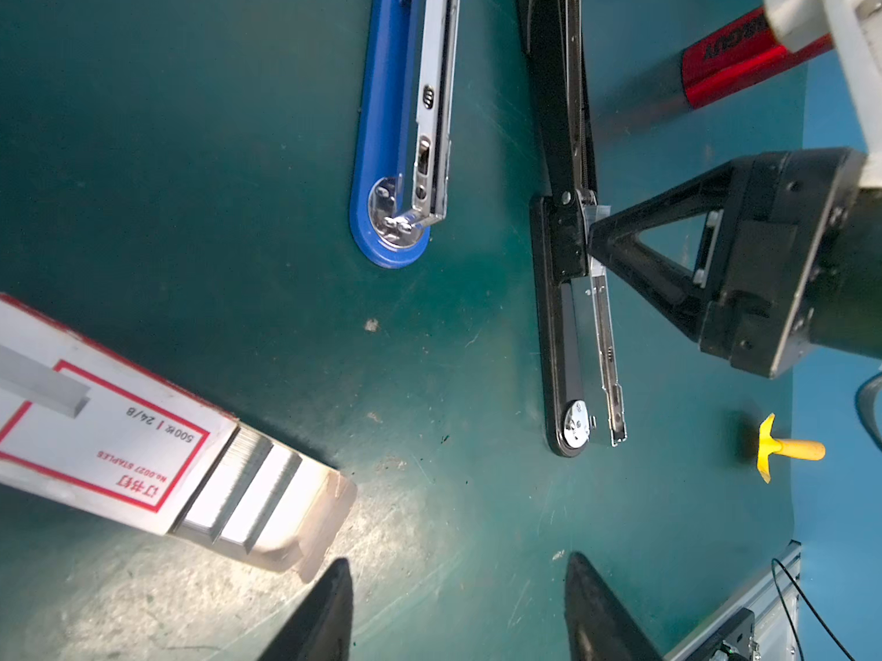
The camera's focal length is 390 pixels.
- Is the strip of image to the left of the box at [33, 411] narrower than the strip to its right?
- Yes
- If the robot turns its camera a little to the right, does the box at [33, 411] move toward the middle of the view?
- No
